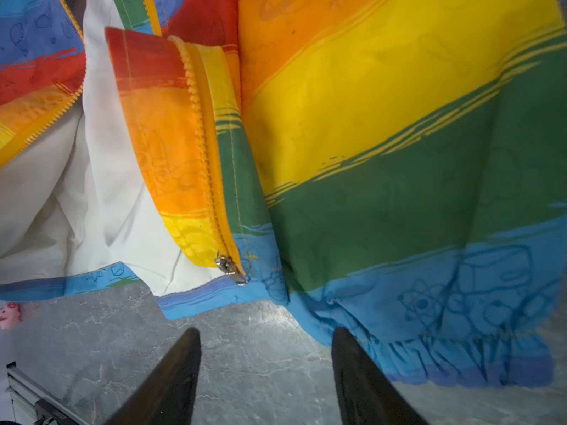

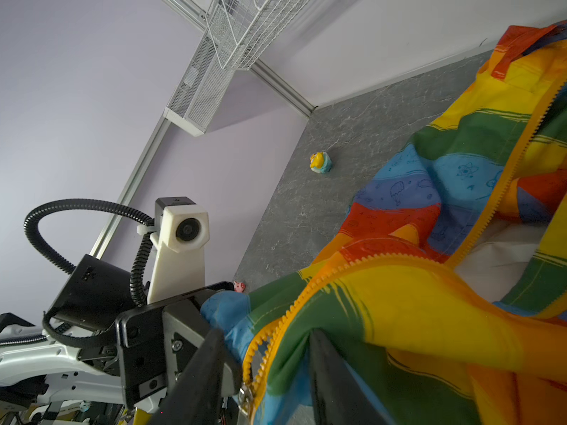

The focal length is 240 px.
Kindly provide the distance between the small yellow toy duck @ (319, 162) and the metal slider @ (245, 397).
47.1 cm.

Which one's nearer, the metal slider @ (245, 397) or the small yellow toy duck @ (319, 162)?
The metal slider.

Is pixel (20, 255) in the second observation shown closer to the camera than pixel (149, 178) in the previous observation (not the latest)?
No.

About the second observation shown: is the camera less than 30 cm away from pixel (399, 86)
No.

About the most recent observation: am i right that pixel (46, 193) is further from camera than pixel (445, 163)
Yes.

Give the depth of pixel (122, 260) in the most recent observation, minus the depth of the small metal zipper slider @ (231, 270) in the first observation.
51.3 cm.

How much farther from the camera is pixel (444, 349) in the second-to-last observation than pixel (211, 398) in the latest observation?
3.2 cm.

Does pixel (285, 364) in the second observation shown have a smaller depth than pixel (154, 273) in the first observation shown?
Yes.

